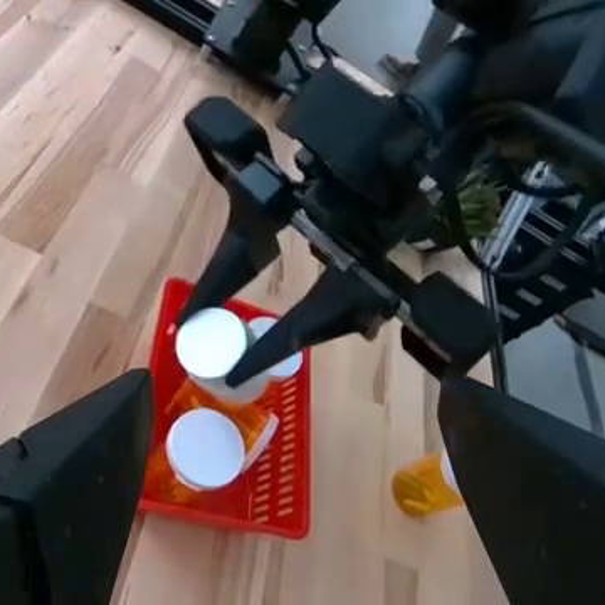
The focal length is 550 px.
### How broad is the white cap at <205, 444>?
44 millimetres

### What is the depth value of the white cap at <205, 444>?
306 millimetres

